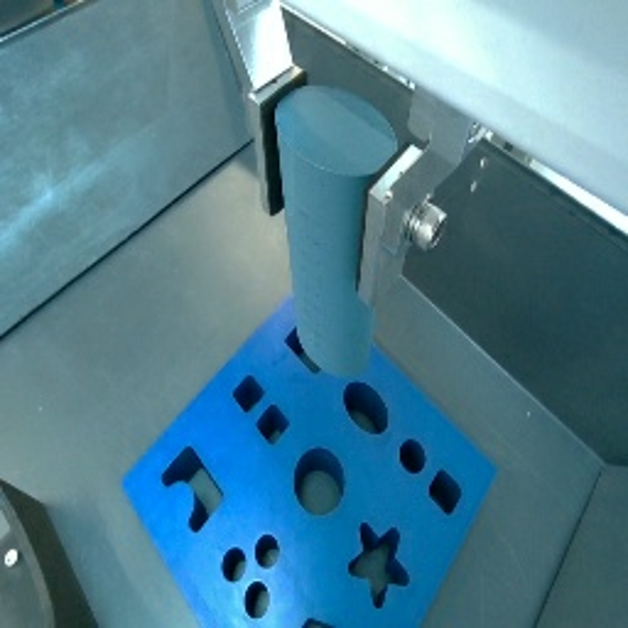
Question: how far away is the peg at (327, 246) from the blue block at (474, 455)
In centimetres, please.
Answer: 26.8

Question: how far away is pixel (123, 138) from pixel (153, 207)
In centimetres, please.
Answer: 7.3

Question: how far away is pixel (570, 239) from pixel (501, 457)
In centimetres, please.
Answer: 17.2

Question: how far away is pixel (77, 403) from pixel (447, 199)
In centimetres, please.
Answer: 41.6

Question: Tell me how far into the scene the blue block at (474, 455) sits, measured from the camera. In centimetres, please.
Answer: 33.2

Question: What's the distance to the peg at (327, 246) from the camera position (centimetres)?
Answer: 13.0

